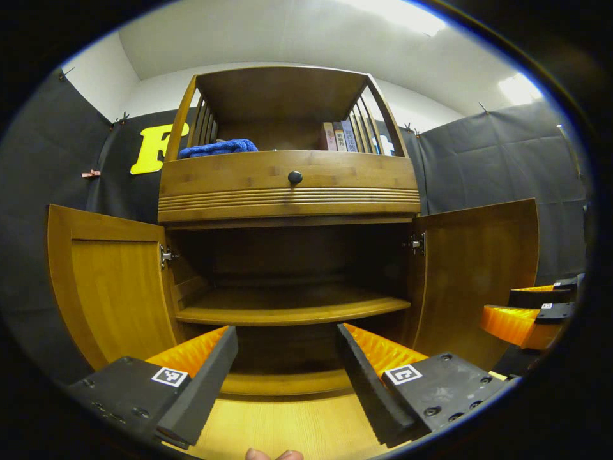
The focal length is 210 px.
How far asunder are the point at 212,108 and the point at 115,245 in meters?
0.755

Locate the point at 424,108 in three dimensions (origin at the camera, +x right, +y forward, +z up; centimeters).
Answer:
(115.1, 134.9, 127.4)

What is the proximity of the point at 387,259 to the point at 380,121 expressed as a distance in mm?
1131

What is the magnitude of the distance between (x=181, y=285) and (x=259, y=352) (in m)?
0.467

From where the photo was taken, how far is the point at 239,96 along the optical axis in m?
0.590

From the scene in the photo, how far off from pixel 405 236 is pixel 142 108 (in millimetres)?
1558

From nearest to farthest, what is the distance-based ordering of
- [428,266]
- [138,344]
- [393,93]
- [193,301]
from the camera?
[138,344]
[428,266]
[193,301]
[393,93]

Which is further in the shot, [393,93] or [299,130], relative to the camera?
[393,93]

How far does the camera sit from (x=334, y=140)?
0.679 metres

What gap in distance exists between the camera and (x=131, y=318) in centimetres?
18.5

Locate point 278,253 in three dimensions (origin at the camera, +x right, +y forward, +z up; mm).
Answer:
(-101, 738, -100)

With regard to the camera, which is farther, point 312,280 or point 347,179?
point 312,280

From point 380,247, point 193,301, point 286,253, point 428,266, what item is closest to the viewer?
point 428,266

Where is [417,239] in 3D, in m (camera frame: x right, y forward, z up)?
(0.247, 0.406, -0.024)

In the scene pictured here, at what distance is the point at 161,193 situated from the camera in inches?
13.47

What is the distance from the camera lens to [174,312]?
1.118 ft

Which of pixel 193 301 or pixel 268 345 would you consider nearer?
pixel 193 301

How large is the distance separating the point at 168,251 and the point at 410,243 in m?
0.536

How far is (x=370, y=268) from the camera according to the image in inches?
26.24

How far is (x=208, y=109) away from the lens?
0.601 meters

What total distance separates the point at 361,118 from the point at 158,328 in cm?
93.3

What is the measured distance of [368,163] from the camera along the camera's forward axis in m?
0.416

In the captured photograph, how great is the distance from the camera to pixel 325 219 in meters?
0.400
